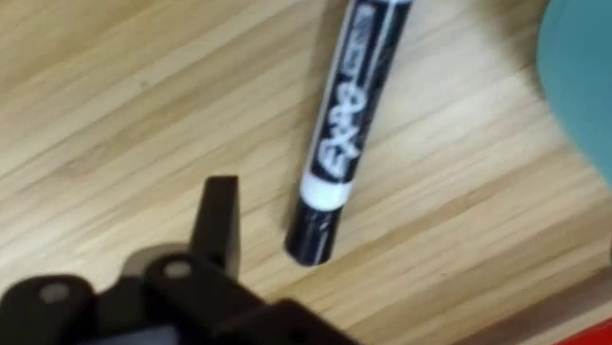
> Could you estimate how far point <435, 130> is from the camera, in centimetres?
I'd estimate 24.8 centimetres.
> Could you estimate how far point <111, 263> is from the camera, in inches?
I'd say 10.5 inches.
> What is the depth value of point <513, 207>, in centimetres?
Maybe 27.5 centimetres.
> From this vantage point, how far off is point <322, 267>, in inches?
I'd estimate 11.1 inches.
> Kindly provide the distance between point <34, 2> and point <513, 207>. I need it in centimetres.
I get 18.9 centimetres.
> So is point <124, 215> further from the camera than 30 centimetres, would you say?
no
